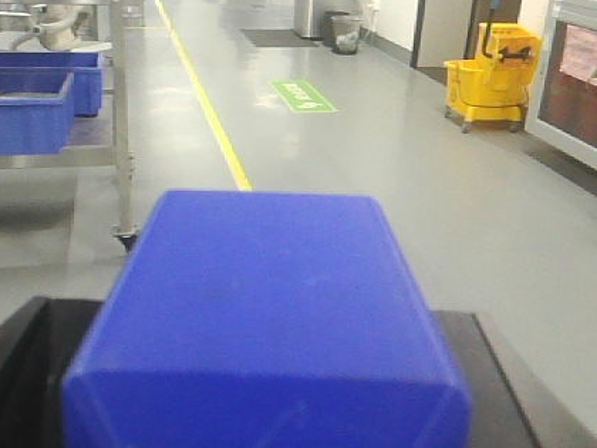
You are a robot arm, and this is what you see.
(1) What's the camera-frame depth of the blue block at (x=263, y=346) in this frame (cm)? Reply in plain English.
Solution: Close to 7.9 centimetres.
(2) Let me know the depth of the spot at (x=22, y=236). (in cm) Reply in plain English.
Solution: About 238.8 centimetres from the camera.
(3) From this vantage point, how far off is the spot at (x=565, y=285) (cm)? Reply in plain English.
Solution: About 228.8 centimetres.
